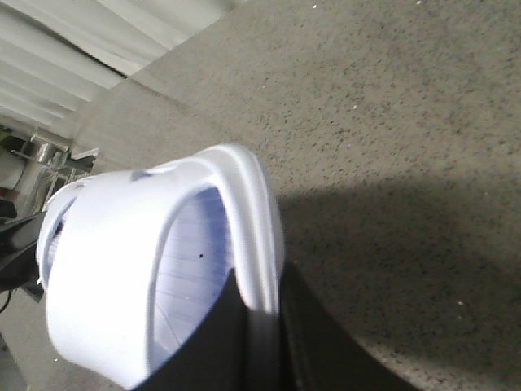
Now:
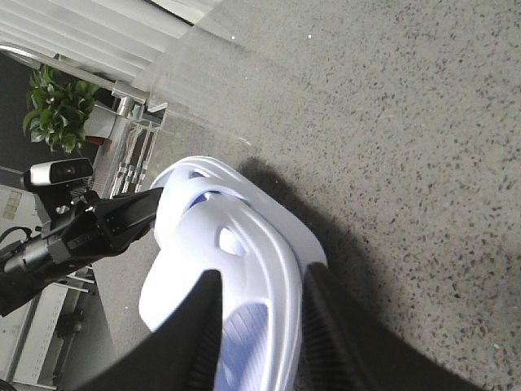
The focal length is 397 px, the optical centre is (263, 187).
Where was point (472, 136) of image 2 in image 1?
[417, 155]
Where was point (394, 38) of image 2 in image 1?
[344, 87]
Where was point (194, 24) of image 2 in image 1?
[128, 77]
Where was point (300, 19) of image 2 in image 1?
[252, 72]
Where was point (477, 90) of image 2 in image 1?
[416, 122]
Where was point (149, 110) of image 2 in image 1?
[73, 157]
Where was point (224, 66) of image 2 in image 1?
[170, 112]
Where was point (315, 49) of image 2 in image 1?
[270, 96]
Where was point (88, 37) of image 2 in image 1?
[3, 82]
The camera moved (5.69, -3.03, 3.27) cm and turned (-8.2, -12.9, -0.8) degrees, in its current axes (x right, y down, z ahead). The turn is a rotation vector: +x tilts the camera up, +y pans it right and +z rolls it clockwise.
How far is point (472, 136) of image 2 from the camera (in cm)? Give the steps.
Match in image 1: (417, 155)
Lens distortion: small
Without the rotation = (417, 155) rotated by (8.2, 12.9, 0.8) degrees = (538, 92)
Parallax in x = 538 − 472 = 66 px
Pixels from centre = 538 − 263 = 275 px
Depth = (focal length × move right − pixels from centre × move ahead) / parallax = (397 × 5.69 − 275 × 3.27) / 66 = (2258.93 − 899.25) / 66 = 1359.68 / 66 = 20.6 cm
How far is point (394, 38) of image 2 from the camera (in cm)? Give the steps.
Match in image 1: (344, 87)
Lens distortion: small
Without the rotation = (344, 87) rotated by (8.2, 12.9, 0.8) degrees = (453, 15)
Parallax in x = 453 − 394 = 59 px
Pixels from centre = 453 − 263 = 190 px
Depth = (focal length × move right − pixels from centre × move ahead) / parallax = (397 × 5.69 − 190 × 3.27) / 59 = (2258.93 − 621.3) / 59 = 1637.63 / 59 = 27.8 cm
